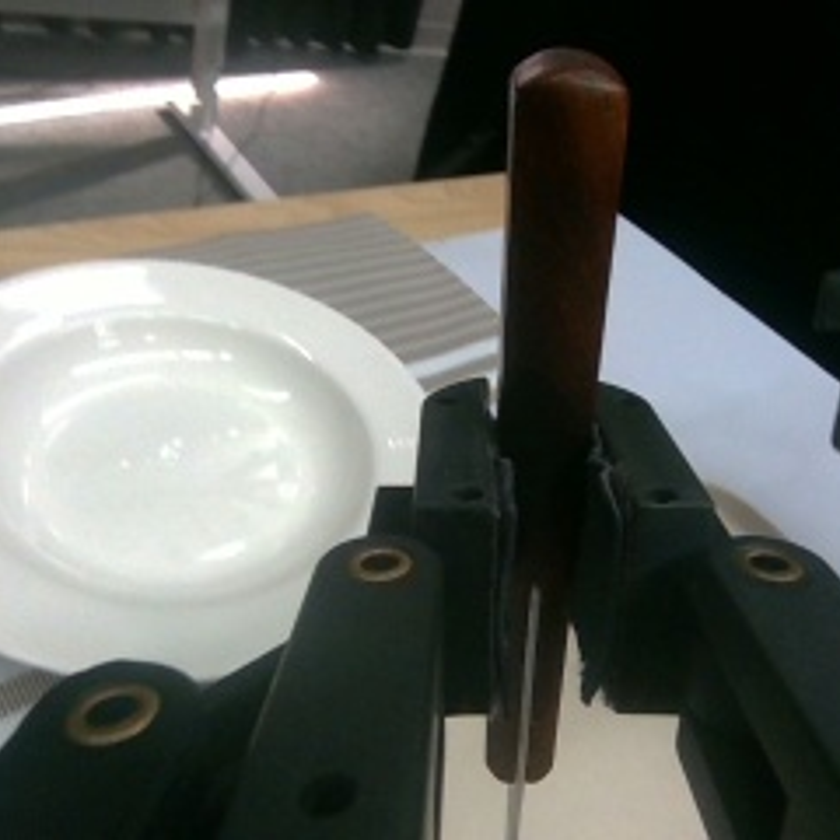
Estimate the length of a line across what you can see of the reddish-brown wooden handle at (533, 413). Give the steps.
Actual size ≈ 1.1 cm
Edges: (498, 412), (592, 417)
Apparent size = √((592 − 498)² + (417 − 412)²) = 94 px
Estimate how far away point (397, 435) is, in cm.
33.3
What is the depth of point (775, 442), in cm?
47.5
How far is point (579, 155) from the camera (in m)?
0.074
